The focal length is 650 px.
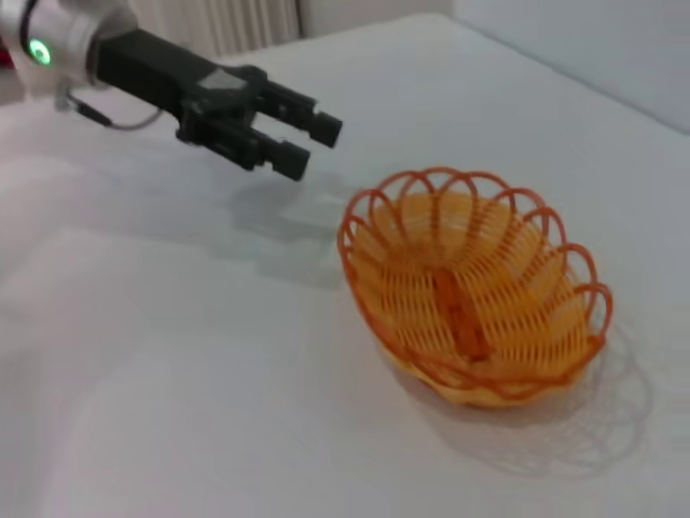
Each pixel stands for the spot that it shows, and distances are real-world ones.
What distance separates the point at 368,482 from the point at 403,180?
26.0 cm

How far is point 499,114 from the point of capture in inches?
22.64

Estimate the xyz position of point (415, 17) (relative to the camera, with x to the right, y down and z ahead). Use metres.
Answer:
(0.078, -0.296, 0.803)

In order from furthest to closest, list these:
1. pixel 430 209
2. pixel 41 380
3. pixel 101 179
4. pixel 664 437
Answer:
1. pixel 101 179
2. pixel 430 209
3. pixel 41 380
4. pixel 664 437

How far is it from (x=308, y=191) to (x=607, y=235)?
21.3 cm

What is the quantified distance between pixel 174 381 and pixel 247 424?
0.05 m

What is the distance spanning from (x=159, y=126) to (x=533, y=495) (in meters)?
0.47

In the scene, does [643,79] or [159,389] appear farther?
[643,79]

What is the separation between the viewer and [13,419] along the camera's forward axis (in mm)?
337

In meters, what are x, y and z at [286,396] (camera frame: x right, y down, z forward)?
(-0.034, 0.070, 0.336)

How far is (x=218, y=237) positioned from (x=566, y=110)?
0.33m

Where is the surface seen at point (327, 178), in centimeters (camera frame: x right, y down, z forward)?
(-1.9, -6.4, 50.7)

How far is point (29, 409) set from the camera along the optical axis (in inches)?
13.45

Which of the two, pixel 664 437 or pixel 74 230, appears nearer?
pixel 664 437

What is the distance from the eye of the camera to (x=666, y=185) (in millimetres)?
470

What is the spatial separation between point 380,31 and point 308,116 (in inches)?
15.54

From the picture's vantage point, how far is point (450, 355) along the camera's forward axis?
350 millimetres

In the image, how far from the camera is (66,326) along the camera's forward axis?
0.39 m

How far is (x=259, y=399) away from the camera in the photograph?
1.102 ft

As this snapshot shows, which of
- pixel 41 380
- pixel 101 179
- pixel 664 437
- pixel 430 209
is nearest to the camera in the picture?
pixel 664 437

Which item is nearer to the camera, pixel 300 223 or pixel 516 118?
pixel 300 223

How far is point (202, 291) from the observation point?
40.8cm

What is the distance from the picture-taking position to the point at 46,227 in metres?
0.48
